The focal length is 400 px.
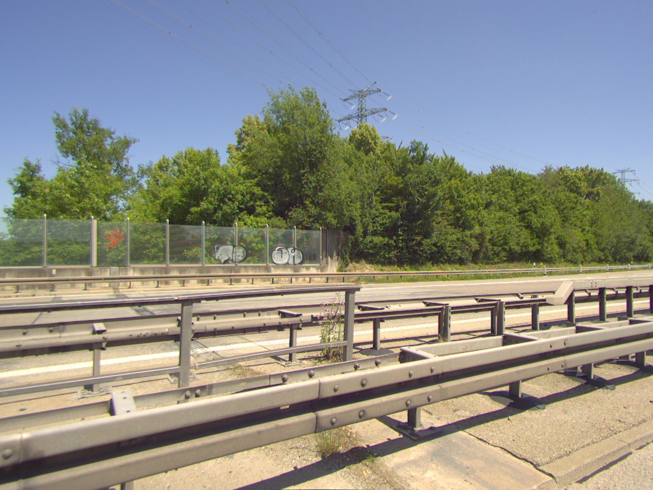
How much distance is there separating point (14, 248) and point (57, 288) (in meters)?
2.80

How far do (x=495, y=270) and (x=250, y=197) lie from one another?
23.5 meters

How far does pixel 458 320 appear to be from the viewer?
352 inches

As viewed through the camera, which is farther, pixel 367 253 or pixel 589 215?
pixel 589 215

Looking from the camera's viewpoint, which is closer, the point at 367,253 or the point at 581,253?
the point at 367,253

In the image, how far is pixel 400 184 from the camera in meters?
36.3

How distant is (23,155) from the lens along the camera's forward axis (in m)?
25.8

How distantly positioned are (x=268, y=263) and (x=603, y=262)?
186ft

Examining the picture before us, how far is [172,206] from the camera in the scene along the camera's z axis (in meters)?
28.2

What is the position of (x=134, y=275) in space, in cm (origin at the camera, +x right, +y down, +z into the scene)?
(-981, 148, 2044)

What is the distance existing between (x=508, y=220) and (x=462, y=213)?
1129 cm

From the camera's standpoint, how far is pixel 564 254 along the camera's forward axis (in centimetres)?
5803

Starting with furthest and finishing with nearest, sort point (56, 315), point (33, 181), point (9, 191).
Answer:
point (9, 191) > point (33, 181) > point (56, 315)

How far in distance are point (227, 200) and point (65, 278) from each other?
34.2 feet

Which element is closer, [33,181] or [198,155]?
[33,181]

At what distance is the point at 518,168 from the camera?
2056 inches

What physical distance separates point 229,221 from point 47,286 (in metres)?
11.3

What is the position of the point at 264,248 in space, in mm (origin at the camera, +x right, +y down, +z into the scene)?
(-3965, 246, 25620)

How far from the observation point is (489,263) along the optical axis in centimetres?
4411

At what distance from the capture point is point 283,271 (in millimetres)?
24954

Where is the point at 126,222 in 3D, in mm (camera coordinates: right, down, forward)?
(-10724, -1151, 21514)

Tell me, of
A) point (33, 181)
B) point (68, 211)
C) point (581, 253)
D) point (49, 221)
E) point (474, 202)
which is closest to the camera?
point (49, 221)

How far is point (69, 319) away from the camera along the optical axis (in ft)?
30.9
